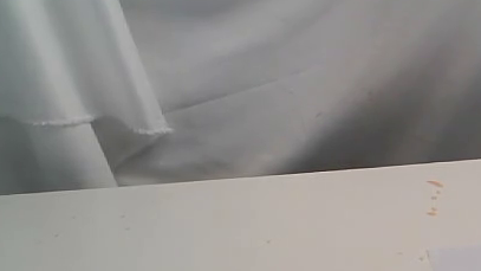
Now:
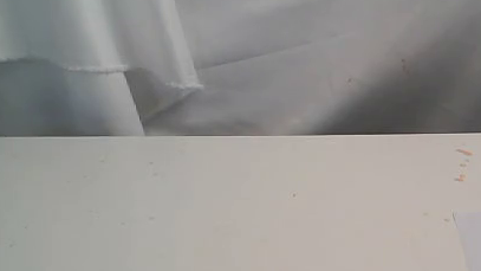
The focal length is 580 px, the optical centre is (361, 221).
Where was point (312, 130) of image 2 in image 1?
[284, 167]
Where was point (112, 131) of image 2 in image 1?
[83, 184]
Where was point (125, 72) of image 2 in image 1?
[92, 123]
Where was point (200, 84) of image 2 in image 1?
[168, 128]
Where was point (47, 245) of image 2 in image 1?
out of view
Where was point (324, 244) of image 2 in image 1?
out of view
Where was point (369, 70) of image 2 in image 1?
[336, 104]
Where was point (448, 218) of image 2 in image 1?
[423, 255]
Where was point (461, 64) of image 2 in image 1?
[426, 93]
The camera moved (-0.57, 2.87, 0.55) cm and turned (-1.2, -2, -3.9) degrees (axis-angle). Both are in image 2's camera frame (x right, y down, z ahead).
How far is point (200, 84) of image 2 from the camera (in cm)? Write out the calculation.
Match in image 1: (168, 128)
Lens distortion: small
Corrected for the turn = (168, 128) rotated by (1.2, 2, 3.9) degrees = (197, 104)
Parallax in y = 104 - 84 = 20 px
Pixels from centre = 104 - 221 = -117 px
Depth = (focal length · move down - pixels from centre · move ahead) / parallax = (580 · 2.87 - (-117) · 0.55) / 20 = (1664.6 - (-64.35)) / 20 = 1728.95 / 20 = 86.4 cm
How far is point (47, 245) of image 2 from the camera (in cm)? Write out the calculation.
Match in image 1: out of view, so can't triangulate
Estimated depth ≈ 52.0 cm
